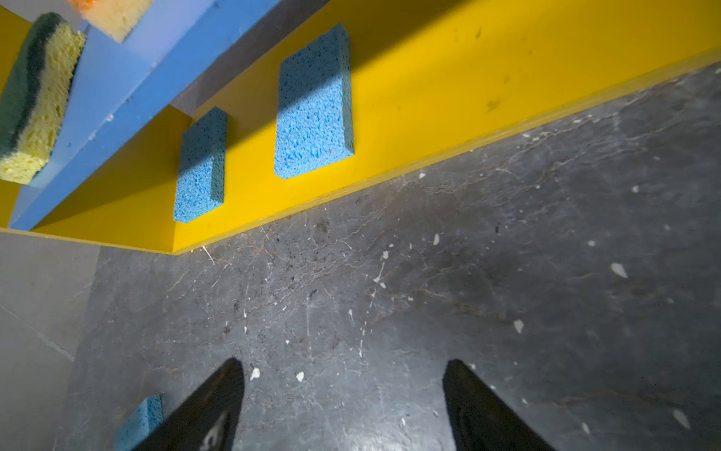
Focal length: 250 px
Quick one: depth of the spot at (383, 148) in mm? A rough figure will do. Just the number.
190
Quick one: depth of the spot at (225, 43) in mm? A rough figure will do. Just the number.
89
Quick one: depth of the spot at (313, 397) in mm? A rough figure will do. Just the number.
190
Quick one: depth of the spot at (71, 274) in mm? A rough figure will do. Just the number.
510
Quick one: depth of the spot at (504, 58) in mm? A rough figure will do. Just the number.
157
Quick one: depth of the spot at (308, 404) in mm? A rough figure will do. Just the number.
190
If you stretched a string from the spot at (504, 58) straight to the spot at (225, 43), how long would it be in mm? A rough figure will do. Just the number.
161
Using depth, how far is the spot at (71, 274) from the spot at (383, 148) in mm? A rough figure will do. Just the number.
682
